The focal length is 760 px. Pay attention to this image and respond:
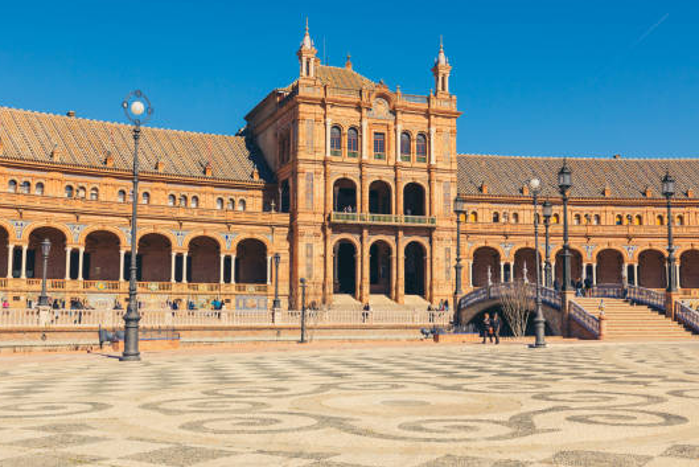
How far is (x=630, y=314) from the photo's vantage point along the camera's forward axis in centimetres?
4028

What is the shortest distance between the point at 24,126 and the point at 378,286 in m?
32.3

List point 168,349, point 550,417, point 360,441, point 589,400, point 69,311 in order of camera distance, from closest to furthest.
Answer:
point 360,441 → point 550,417 → point 589,400 → point 168,349 → point 69,311

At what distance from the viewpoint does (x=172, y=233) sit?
59690 millimetres

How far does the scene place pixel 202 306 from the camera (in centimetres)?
5799

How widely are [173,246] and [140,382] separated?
44.7 m

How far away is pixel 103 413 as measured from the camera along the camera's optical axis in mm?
11001

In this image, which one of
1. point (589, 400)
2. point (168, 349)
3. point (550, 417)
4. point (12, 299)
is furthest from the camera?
point (12, 299)

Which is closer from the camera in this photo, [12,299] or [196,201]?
[12,299]

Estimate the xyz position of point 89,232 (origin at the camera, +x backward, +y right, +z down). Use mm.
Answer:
(-56846, -19439, -104)

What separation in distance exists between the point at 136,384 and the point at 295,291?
4619 cm

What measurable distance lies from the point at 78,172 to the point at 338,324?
2825 centimetres

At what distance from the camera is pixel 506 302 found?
150 feet

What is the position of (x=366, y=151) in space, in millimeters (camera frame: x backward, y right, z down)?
(-65186, 1479, -7049)

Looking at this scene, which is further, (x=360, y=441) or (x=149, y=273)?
(x=149, y=273)

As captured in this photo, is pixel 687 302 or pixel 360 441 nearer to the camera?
pixel 360 441

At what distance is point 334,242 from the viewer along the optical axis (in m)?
63.7

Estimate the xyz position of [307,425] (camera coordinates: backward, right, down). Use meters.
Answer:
(-9.79, -0.54, 2.46)

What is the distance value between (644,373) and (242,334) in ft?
90.0

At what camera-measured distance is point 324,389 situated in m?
14.3

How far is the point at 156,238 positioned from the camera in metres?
61.4

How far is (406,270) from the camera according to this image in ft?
224

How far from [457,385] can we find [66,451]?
853 centimetres
